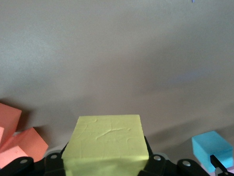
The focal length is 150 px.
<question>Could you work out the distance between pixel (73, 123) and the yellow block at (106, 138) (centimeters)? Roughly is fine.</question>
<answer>23 centimeters.</answer>
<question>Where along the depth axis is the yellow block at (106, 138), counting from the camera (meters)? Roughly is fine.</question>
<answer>0.13 meters.</answer>
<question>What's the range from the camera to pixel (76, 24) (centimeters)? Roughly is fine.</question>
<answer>28 centimeters.</answer>
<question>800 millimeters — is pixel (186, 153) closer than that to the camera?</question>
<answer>Yes.</answer>
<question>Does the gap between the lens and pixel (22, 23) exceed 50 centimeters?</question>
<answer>No.</answer>
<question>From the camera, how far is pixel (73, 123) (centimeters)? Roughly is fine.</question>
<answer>34 centimeters.</answer>
